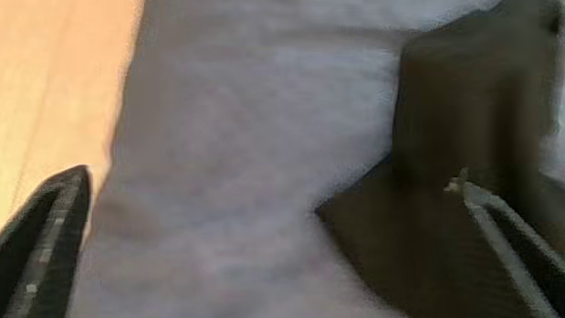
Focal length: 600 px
The distance between the lens and the surface at (544, 120) is 20 cm.
Relative to the camera, the surface at (396, 57) sits at a depth of 22 cm.
The surface at (226, 239) and the surface at (313, 26) are 8 cm apart.
Looking through the camera, the surface at (313, 26) is about 22 cm away.
